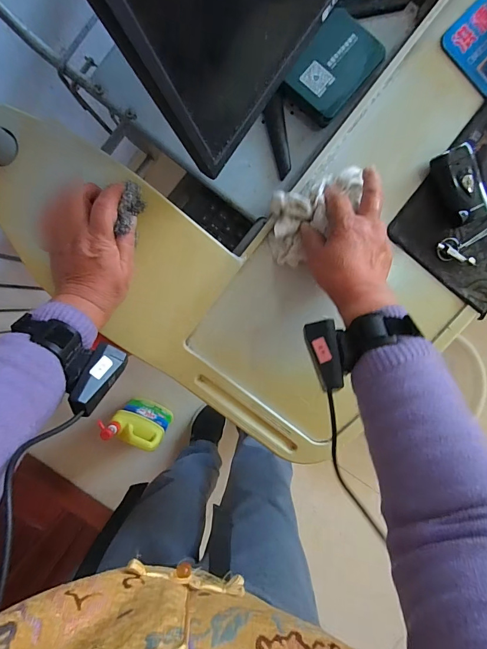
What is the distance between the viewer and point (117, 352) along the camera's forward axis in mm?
366

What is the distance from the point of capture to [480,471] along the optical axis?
24.2 cm

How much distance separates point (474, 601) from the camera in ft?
0.613

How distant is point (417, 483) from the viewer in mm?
258

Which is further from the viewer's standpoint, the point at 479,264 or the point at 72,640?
the point at 479,264

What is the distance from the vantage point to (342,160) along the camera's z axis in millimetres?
449

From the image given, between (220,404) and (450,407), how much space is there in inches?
11.00

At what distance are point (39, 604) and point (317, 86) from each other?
55.3 centimetres

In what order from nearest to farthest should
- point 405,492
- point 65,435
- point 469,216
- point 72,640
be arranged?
point 72,640, point 405,492, point 469,216, point 65,435

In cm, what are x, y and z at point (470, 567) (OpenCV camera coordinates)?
(13.1, 14.1, 20.2)

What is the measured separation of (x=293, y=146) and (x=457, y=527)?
1.480 ft

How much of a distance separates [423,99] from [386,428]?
0.418 m

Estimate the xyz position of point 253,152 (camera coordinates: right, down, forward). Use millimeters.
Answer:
(14, -230, 473)

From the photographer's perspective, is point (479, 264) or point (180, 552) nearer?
point (479, 264)

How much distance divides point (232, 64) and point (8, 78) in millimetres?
333

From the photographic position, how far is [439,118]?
451mm

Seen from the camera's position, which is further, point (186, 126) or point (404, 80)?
point (404, 80)

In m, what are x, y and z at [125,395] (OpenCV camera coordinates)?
(-0.372, 0.223, 1.110)

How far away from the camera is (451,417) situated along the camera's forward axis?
0.268 m

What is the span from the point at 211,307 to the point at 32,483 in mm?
931

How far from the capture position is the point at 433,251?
462 mm

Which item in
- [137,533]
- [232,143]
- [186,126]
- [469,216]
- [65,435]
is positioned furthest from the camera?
[65,435]

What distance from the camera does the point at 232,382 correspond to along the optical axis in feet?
1.543
